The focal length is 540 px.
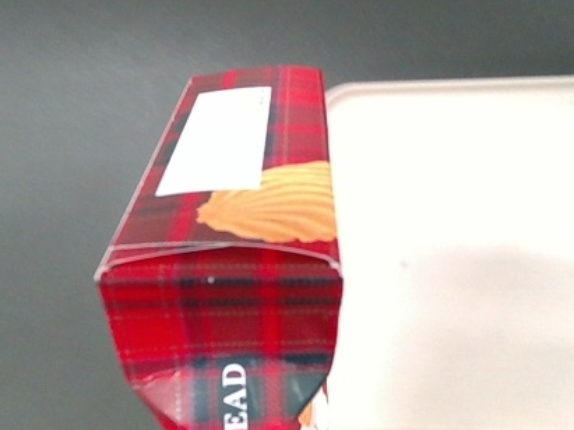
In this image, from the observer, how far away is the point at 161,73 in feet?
1.33

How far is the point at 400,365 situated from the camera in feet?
1.32

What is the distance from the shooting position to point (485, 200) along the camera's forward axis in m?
0.39

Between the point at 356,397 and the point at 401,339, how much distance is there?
5.7cm

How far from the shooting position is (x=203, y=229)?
0.10m

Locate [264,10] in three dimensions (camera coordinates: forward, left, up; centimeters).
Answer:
(39.2, 1.6, 14.5)

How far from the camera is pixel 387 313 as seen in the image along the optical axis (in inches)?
15.76

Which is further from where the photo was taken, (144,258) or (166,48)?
(166,48)

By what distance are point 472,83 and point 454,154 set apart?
0.164ft

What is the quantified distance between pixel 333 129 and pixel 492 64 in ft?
0.39

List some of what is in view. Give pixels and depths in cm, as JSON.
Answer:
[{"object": "tray", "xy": [534, 278], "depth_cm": 38.6}, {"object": "red cookie box", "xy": [226, 306], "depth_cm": 9.4}]

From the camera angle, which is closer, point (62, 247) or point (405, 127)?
point (405, 127)

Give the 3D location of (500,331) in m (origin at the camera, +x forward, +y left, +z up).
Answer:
(0.392, -0.157, -0.086)

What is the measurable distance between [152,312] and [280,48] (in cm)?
32.9

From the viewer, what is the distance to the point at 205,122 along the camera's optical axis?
136mm

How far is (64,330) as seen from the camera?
1.420 feet

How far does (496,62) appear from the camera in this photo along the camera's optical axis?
0.38 meters

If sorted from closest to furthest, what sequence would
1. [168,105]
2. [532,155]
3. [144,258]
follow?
[144,258] → [532,155] → [168,105]
